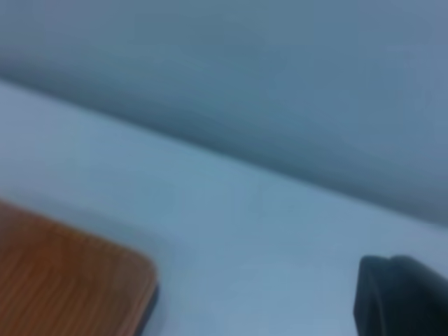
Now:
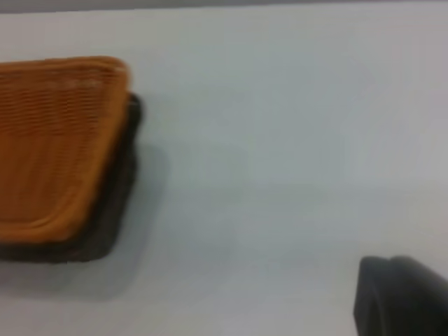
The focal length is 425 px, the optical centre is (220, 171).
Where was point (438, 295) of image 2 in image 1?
on the gripper
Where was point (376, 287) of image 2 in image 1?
on the gripper
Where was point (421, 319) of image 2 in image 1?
on the gripper
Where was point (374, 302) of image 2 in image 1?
on the gripper
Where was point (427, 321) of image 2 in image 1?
on the gripper
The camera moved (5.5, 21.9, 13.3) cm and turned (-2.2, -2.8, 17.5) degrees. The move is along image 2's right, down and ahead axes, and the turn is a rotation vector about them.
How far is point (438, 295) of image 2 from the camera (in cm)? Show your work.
Match in image 1: it moves with the camera, so can't triangulate
Depth: about 10.0 cm
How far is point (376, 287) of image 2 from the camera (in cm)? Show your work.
Match in image 1: it moves with the camera, so can't triangulate
Depth: about 10.8 cm
